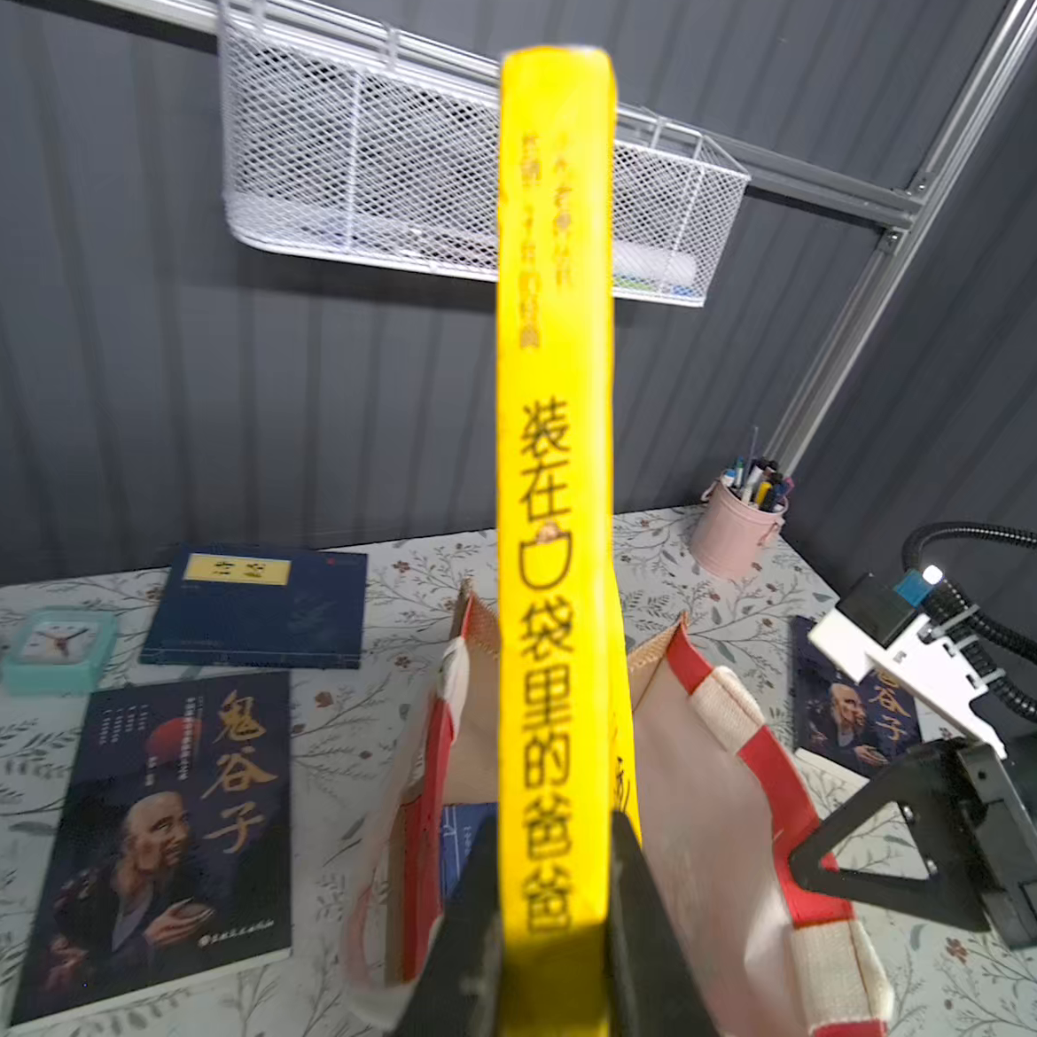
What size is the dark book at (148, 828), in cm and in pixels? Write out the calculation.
True size ≈ 20.5 cm
Edge pixels: (147, 686), (151, 989)
Size in the image = √((151 - 147)² + (989 - 686)²) = 303 px
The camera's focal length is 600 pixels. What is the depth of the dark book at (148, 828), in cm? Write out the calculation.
Distance from the camera = focal length × true size / size in the image = 600 × 20.5 / 303 = 40.6 cm
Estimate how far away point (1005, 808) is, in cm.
23.2
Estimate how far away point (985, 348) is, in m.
0.71
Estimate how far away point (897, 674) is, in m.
0.29
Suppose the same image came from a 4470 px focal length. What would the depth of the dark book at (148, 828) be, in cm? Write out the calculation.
Distance from the camera = focal length × true size / size in the image = 4470 × 20.5 / 303 = 302.4 cm
